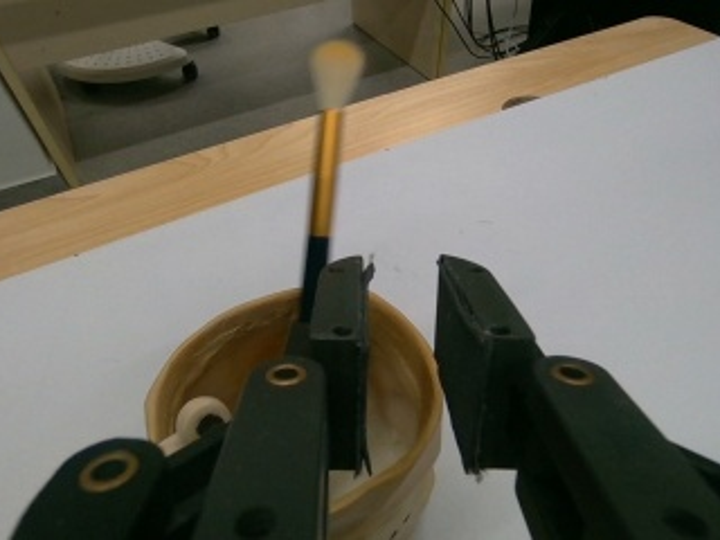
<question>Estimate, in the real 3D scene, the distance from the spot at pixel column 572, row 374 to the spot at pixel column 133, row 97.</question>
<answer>distance from the spot at pixel column 572, row 374 to the spot at pixel column 133, row 97 is roughly 72.5 inches</answer>
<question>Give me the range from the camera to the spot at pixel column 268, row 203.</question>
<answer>The spot at pixel column 268, row 203 lies at roughly 11.6 inches from the camera.</answer>
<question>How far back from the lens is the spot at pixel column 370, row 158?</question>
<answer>The spot at pixel column 370, row 158 lies at roughly 12.8 inches from the camera.</answer>
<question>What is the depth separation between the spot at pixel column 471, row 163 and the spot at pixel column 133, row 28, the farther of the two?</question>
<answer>Measured from the camera, the spot at pixel column 133, row 28 sits behind the spot at pixel column 471, row 163 by 32.5 inches.</answer>
